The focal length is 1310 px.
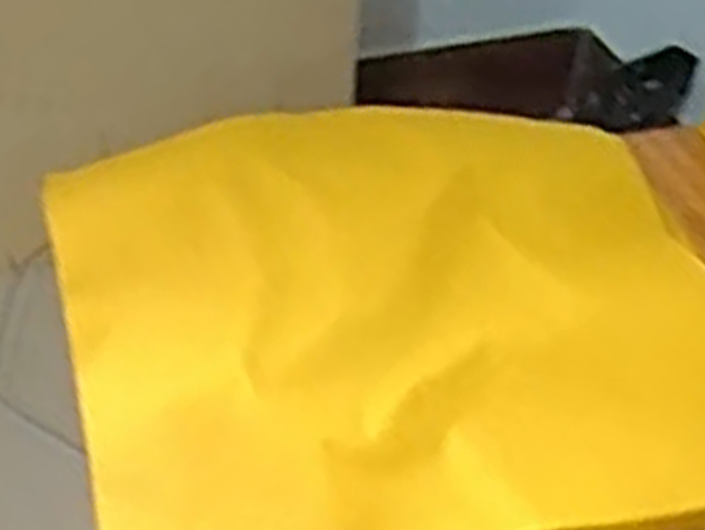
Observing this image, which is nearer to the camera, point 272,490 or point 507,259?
point 272,490

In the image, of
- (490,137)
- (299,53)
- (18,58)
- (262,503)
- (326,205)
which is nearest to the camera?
(262,503)

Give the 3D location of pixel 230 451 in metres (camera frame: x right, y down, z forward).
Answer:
(-0.049, 0.075, 0.534)

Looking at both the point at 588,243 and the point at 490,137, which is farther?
the point at 490,137

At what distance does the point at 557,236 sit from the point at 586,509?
160 millimetres

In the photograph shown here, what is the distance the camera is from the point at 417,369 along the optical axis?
57.2cm

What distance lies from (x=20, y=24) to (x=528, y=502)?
730 mm

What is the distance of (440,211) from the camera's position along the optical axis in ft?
2.143

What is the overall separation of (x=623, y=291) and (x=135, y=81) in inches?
26.14

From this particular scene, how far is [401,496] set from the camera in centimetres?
52.9

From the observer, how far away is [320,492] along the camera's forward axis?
1.731 ft

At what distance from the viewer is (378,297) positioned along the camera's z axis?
0.597 m

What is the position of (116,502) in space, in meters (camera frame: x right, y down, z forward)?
(-0.092, 0.092, 0.513)

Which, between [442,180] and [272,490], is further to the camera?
[442,180]

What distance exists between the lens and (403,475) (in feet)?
1.758

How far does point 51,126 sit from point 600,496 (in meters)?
0.749

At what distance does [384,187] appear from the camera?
657mm

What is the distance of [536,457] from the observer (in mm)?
542

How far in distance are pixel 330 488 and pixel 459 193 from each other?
0.637 ft

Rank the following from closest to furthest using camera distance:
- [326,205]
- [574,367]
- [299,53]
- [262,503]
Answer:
1. [262,503]
2. [574,367]
3. [326,205]
4. [299,53]

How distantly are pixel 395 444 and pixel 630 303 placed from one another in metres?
0.142

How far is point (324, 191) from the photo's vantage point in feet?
2.130

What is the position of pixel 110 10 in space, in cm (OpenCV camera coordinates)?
(-21.0, -22.2, 112.2)
